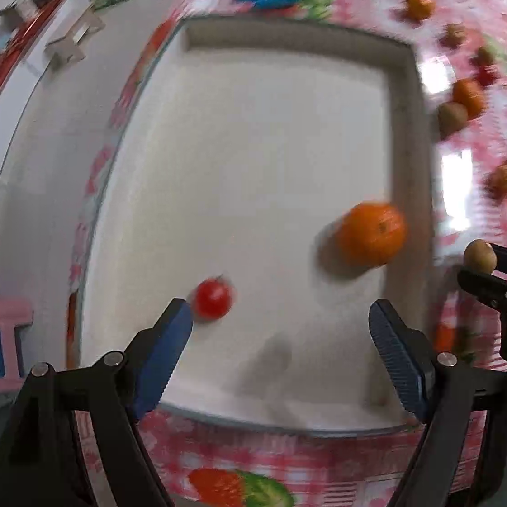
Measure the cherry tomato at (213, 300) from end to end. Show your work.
Real size ≈ 2.5 cm
Edges: (213, 277), (213, 319)
Apparent size = 319 - 277 = 42 px
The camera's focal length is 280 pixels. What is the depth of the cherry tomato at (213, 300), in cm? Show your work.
Distance = focal length * real size / apparent size = 280 * 2.5 / 42 = 16.7 cm
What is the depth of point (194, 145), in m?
0.198
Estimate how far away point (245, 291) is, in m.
0.176
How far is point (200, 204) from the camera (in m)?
0.189
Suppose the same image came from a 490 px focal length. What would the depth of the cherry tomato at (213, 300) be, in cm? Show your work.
Distance = focal length * real size / apparent size = 490 * 2.5 / 42 = 29.2 cm
